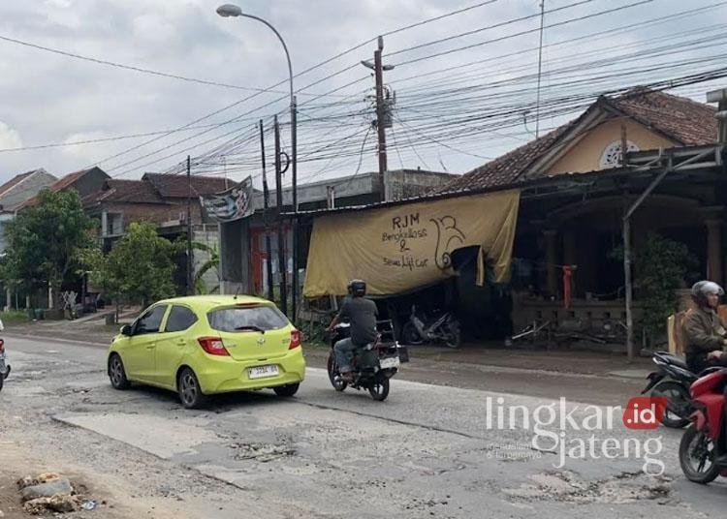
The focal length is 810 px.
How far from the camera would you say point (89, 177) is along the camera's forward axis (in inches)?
2137

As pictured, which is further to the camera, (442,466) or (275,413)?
(275,413)

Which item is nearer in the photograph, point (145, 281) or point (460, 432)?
point (460, 432)

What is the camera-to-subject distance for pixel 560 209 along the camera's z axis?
19516 millimetres

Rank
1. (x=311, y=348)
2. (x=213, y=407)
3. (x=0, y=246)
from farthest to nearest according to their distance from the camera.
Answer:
(x=0, y=246) > (x=311, y=348) > (x=213, y=407)

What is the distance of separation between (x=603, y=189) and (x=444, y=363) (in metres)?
4.60

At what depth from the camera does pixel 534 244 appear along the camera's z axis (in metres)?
20.6

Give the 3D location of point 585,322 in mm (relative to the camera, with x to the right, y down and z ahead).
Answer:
(4706, 1343, 17234)

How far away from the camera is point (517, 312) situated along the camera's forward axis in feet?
61.6

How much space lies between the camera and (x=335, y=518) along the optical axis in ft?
19.7

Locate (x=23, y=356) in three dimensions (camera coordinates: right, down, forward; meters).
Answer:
(-8.17, 2.34, 19.58)

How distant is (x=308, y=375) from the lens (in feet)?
48.0

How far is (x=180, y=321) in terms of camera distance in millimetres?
11477

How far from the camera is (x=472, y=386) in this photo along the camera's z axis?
1280 centimetres

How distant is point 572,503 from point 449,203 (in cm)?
1202

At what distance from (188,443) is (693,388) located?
16.9 ft

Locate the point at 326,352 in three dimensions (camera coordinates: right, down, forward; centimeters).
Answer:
(-88, 220, 1912)

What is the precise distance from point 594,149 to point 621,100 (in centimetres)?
153

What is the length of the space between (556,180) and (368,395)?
600 centimetres

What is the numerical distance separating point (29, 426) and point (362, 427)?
4296mm

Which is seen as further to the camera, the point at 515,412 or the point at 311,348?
the point at 311,348

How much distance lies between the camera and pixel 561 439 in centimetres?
837

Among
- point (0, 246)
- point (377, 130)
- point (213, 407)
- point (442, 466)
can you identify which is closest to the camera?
point (442, 466)
